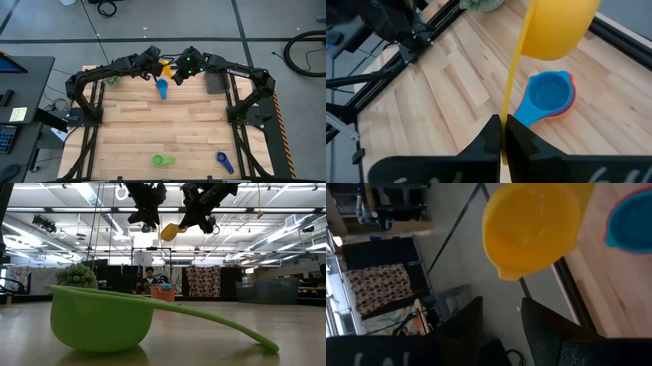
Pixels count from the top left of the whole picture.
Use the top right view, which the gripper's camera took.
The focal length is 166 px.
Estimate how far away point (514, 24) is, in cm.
43.0
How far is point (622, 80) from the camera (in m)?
0.290
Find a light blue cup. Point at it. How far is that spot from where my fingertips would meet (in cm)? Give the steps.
Where the fingertips would meet: at (503, 120), depth ~ 10.9 cm
Light blue cup: at (547, 96), depth ~ 30.9 cm
Forward = object depth - fingertip depth = 30.9 - 10.9 = 20.0 cm
Right of the fingertips ~ 10.3 cm
Down from the fingertips ~ -1.0 cm
Distance = sqrt(forward**2 + right**2 + down**2) = sqrt(20.0**2 + 10.3**2 + (-1.0)**2) = 22.5 cm
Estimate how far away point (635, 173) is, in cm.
3.6
